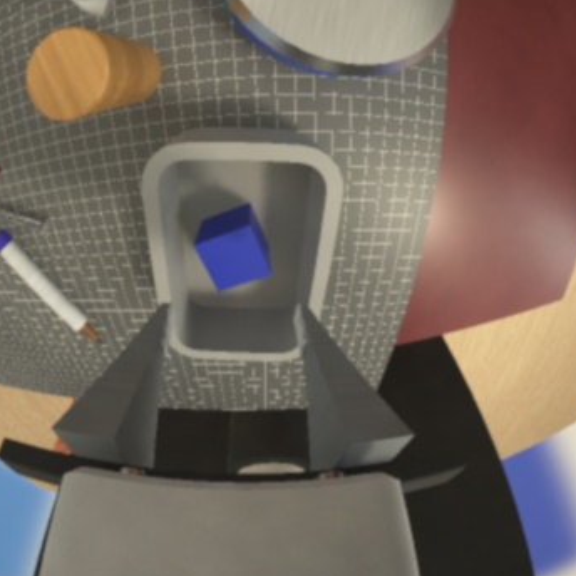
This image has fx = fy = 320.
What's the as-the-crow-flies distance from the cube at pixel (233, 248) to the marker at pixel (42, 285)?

12.4 cm

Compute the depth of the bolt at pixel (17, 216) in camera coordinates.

12.5 cm

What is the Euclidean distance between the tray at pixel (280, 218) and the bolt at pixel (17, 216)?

14.2 cm

